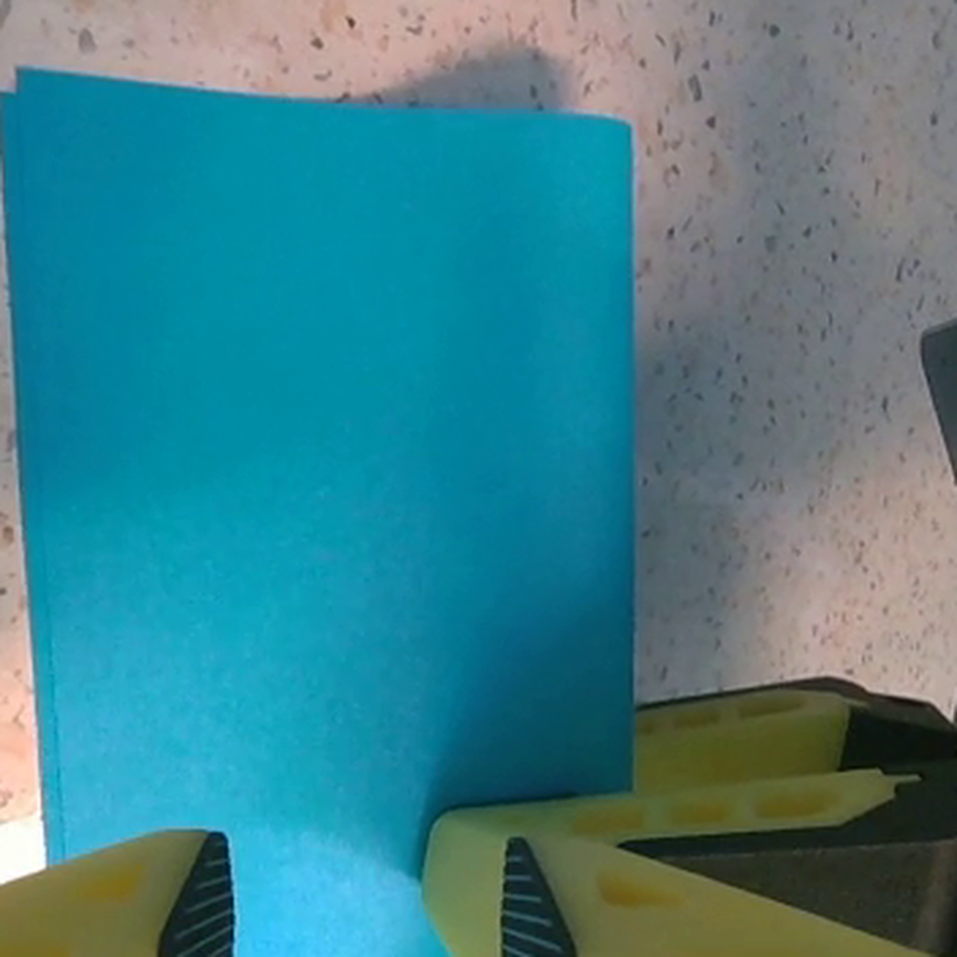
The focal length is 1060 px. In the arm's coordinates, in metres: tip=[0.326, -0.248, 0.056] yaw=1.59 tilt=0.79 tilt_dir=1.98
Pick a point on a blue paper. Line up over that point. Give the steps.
Blue paper: at (327, 333)
Spot straight below the gripper: (108, 725)
Offset right in the picture ≈ 0.032 m
Offset up in the picture ≈ 0.045 m
Picture right, in the arm's axes = (cos(yaw), sin(yaw)) = (cos(1.59), sin(1.59)) = (-0.019, 1.000)
Picture up, in the arm's axes = (-sin(yaw), cos(yaw)) = (-1.000, -0.019)
Move = offset right * picture right + offset up * picture up = 0.032 * (-0.019, 1.000) + 0.045 * (-1.000, -0.019) = (-0.046, 0.031) m
Target = tip + move = (0.326, -0.248) + (-0.046, 0.031) = (0.280, -0.217) m
Length of the move = sqrt((-0.046)^2 + 0.031^2) = 0.055 m
Lined up to begin with (within 0.02 m)? 0.055 >= 0.02, so no
